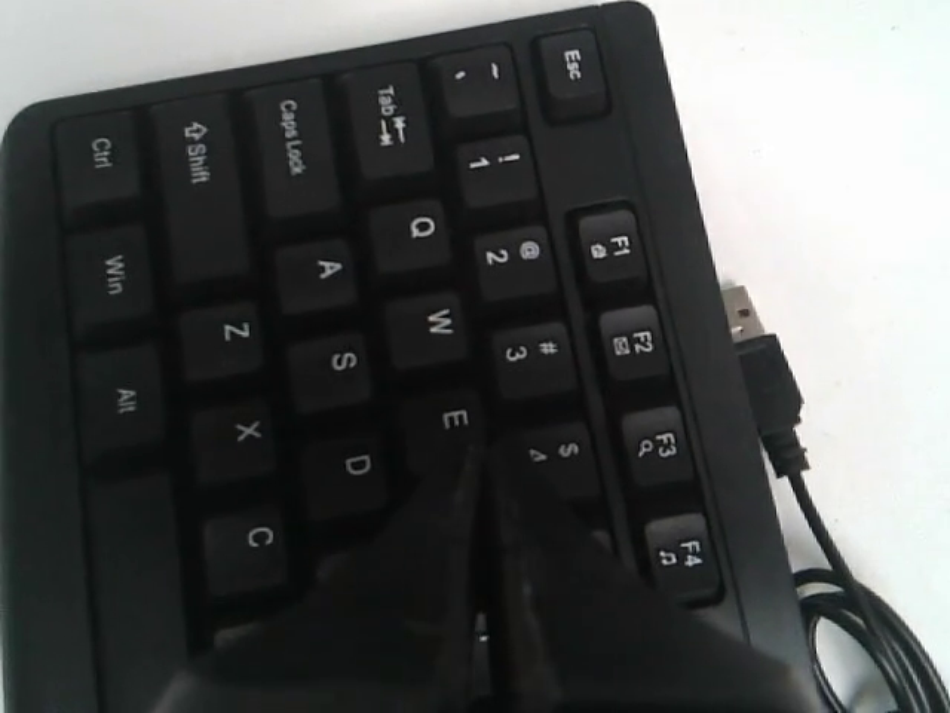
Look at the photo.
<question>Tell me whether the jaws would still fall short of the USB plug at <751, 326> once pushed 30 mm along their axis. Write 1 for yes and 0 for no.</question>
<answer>1</answer>
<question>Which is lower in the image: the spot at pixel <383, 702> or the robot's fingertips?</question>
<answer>The spot at pixel <383, 702>.</answer>
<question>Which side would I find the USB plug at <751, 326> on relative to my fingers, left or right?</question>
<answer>Right.</answer>
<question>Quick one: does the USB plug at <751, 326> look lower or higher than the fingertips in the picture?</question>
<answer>Higher.</answer>
